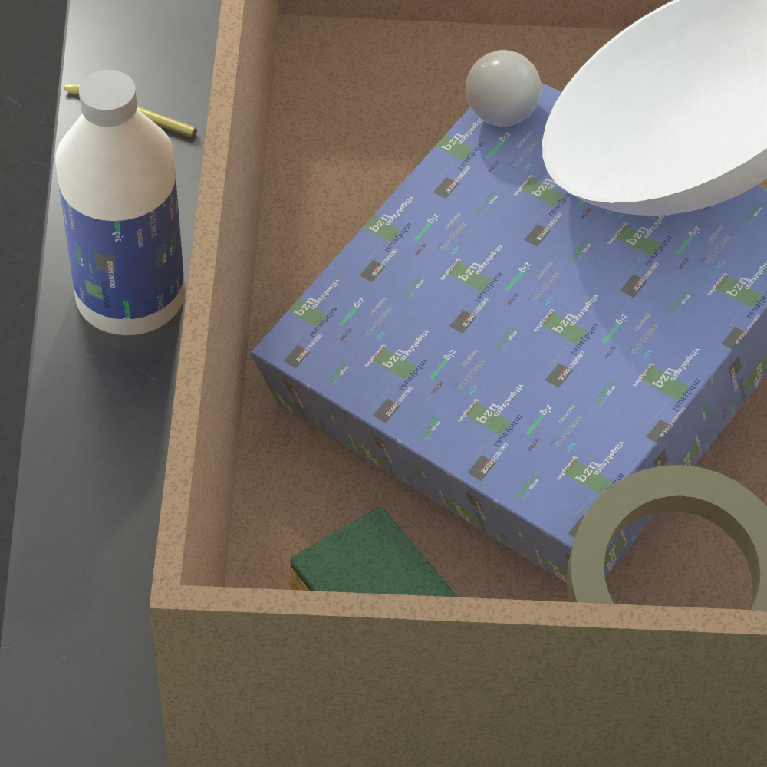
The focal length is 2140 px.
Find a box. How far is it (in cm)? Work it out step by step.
Location: (526, 338)
Edge pixels: (393, 194), (710, 446)
Size in pixels = √((710 − 393)² + (446 − 194)²) = 405 px
Actual size ≈ 23.3 cm
Depth = focal length × actual size / size in pixels = 2140 × 23.3 / 405 = 123.1 cm
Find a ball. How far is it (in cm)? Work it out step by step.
Location: (503, 88)
Edge pixels: (465, 88), (541, 88)
Size in pixels = 541 − 465 = 76 px
Actual size ≈ 4.2 cm
Depth = focal length × actual size / size in pixels = 2140 × 4.2 / 76 = 118.3 cm
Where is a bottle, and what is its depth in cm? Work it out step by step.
Location: (120, 210)
Edge pixels: (62, 209), (176, 194)
Size in pixels = √((176 − 62)² + (209 − 194)²) = 115 px
Actual size ≈ 6.4 cm
Depth = focal length × actual size / size in pixels = 2140 × 6.4 / 115 = 119.1 cm
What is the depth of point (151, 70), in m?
1.391
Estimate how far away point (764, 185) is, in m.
1.339
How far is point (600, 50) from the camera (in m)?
1.207
